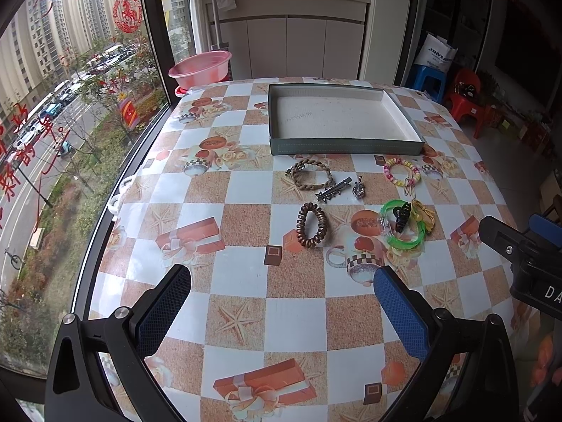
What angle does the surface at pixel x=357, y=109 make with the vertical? 89 deg.
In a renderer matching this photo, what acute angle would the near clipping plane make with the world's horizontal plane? 33 deg.
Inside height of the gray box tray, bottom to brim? 3 cm.
